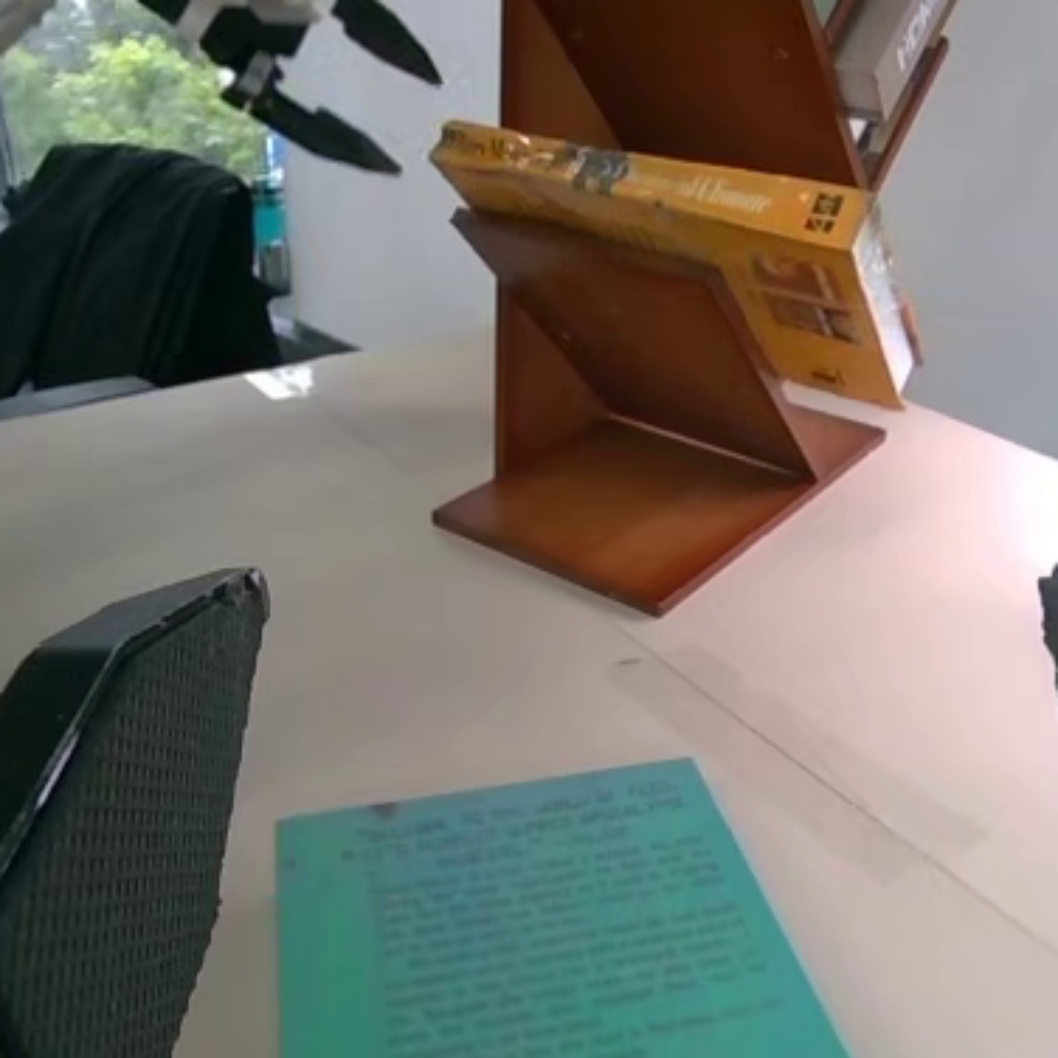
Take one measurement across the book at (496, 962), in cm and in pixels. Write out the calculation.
Real span ≈ 16.2 cm
Opposite edges: (279, 962), (797, 962)
Span in the image = 797 - 279 = 518 px
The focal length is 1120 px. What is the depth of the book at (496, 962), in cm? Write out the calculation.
Depth = focal length × real span / span in the image = 1120 × 16.2 / 518 = 35.0 cm
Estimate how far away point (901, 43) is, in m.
0.552
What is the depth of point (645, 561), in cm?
59.0
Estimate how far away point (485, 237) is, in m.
0.588
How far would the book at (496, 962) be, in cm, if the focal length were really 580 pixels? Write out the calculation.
Depth = focal length × real span / span in the image = 580 × 16.2 / 518 = 18.1 cm
